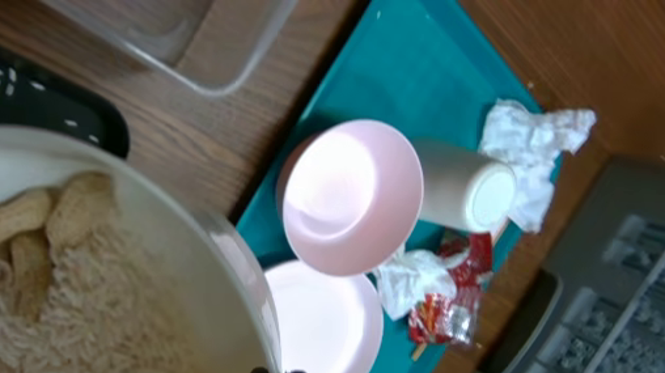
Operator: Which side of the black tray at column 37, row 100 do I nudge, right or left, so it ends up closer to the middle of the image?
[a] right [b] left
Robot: [b] left
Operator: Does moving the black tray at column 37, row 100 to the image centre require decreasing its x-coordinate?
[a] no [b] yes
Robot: [a] no
